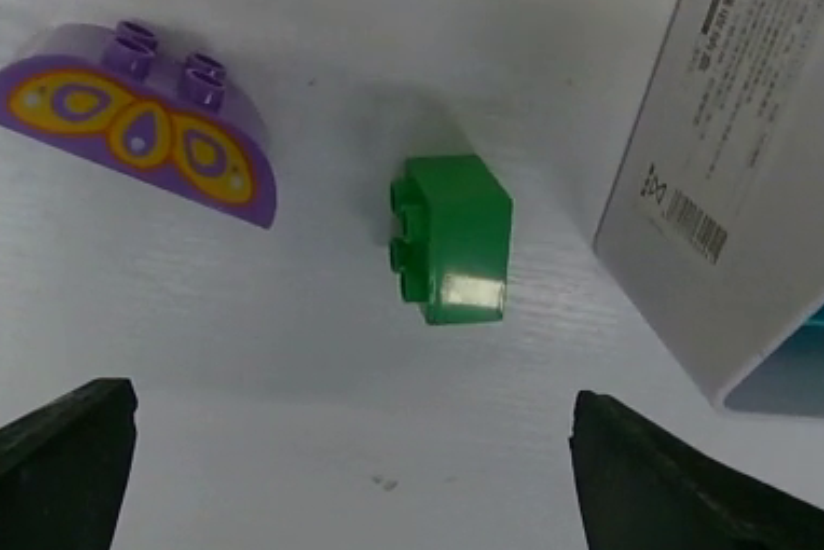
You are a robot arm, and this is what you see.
If the wrist camera rolled 180 degrees about its lens axis, on which side of the purple lego at x=95, y=91 would the green lego at x=451, y=249 appear, right or left? Answer: left
Picture this frame reflected across its horizontal center line. On which side of the green lego at x=451, y=249, right or left, does the purple lego at x=95, y=91 land? Answer: left
